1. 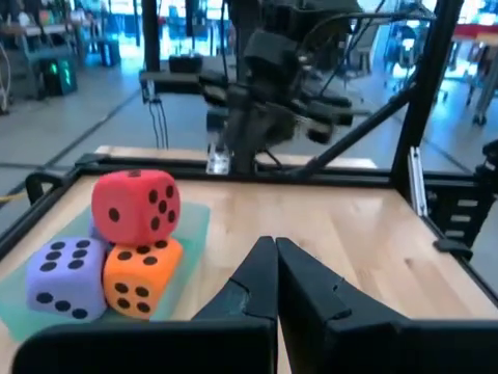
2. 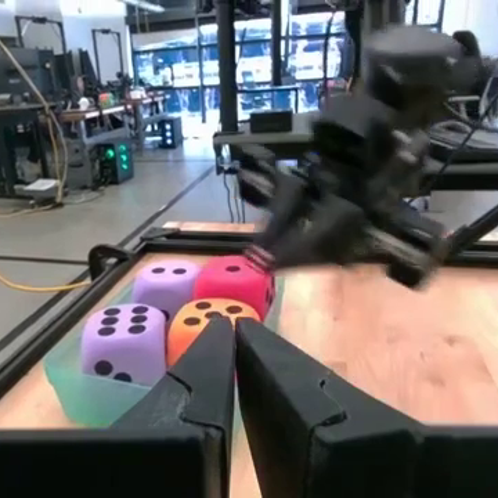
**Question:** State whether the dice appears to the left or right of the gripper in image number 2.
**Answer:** left

